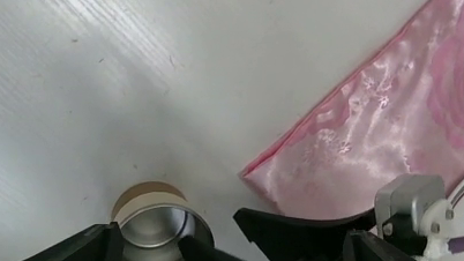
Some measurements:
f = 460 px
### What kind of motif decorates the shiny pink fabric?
Floral

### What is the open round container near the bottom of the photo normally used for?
It is normally used for holding things, such as a drink.

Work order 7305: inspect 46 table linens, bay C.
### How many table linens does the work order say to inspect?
46 table linens

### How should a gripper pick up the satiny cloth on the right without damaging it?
Pinch it gently by a corner or edge and lift slowly so that it doesn't snag or tear.

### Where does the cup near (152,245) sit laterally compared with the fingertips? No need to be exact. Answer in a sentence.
Laterally, the cup near (152,245) lies away from the gripper tips by 3 inches left.

